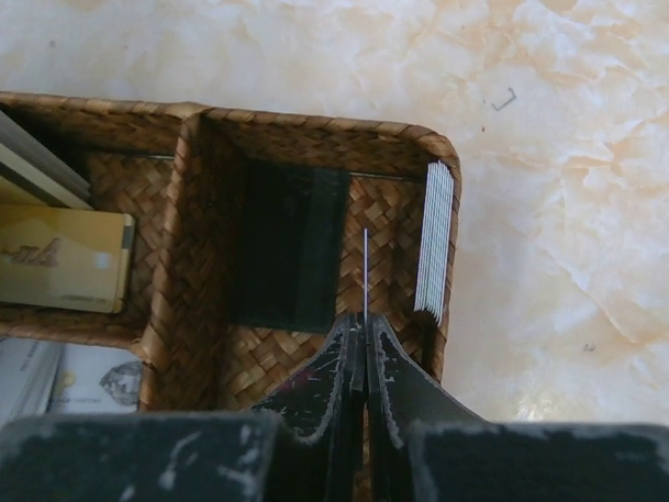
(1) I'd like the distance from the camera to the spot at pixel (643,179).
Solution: 24 cm
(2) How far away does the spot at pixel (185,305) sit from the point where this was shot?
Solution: 20 cm
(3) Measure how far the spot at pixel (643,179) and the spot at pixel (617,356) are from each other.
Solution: 10 cm
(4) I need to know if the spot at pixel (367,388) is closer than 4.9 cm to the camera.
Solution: no
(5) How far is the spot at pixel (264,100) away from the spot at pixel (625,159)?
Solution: 20 cm
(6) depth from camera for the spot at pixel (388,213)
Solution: 25 cm
